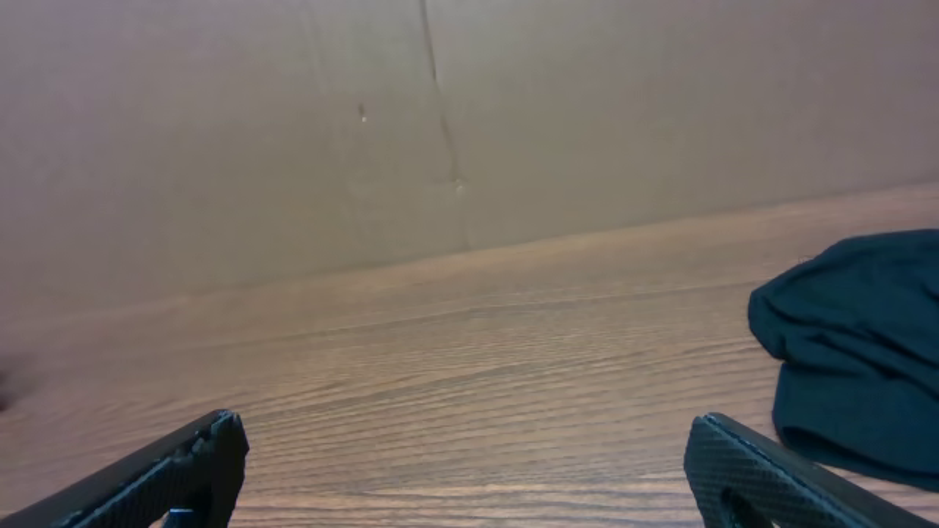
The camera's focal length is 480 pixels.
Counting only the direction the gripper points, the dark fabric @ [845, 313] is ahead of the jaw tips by 24.4 cm.
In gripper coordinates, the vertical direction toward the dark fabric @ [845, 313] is down.
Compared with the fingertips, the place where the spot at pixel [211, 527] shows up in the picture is lower.
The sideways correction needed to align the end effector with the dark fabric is 29.1 cm to the right.
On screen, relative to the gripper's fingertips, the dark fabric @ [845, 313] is higher.
